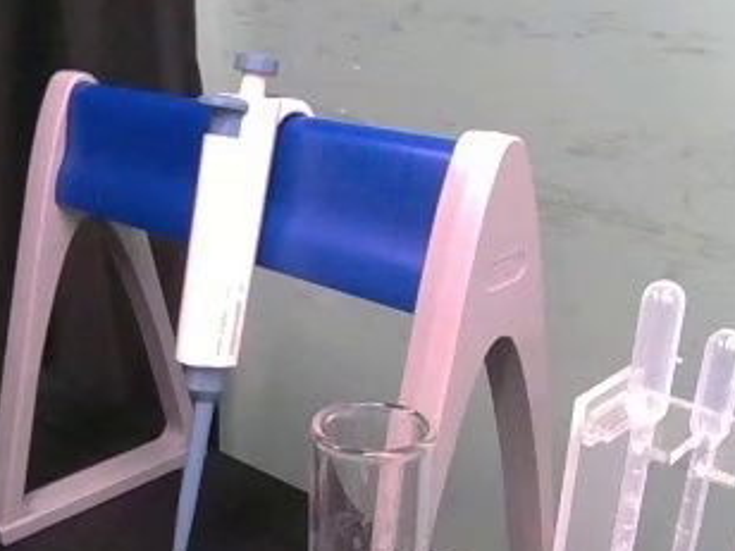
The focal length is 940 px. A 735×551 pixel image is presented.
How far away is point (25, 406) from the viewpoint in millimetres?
543

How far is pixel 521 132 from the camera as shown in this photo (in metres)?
0.80

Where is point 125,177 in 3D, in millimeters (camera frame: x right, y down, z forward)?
(-127, -51, 488)

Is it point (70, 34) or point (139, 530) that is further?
point (70, 34)

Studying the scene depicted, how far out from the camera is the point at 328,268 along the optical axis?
1.327 ft

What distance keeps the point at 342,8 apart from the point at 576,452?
607mm

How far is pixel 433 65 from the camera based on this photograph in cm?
82.8

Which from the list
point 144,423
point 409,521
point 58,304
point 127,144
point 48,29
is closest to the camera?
point 409,521

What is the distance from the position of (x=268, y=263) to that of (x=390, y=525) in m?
0.30

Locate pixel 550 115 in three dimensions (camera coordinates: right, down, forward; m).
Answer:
(0.144, -0.127, 0.778)

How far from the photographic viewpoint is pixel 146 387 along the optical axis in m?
1.01

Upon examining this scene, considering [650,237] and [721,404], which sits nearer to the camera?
[721,404]

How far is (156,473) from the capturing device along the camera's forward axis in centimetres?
64.0

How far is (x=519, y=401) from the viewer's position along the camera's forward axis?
0.42m

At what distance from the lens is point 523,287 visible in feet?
1.27

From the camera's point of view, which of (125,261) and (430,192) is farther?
(125,261)

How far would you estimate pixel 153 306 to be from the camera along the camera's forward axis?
1.981 feet

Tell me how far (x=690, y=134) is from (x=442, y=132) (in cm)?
21.2

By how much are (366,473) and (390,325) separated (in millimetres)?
809

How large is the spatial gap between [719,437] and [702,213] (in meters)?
0.42

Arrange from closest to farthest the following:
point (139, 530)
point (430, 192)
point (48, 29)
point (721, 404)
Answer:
point (721, 404) < point (430, 192) < point (139, 530) < point (48, 29)

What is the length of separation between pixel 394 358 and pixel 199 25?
0.39 metres

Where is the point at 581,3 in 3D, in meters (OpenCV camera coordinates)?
(0.159, -0.204, 0.738)
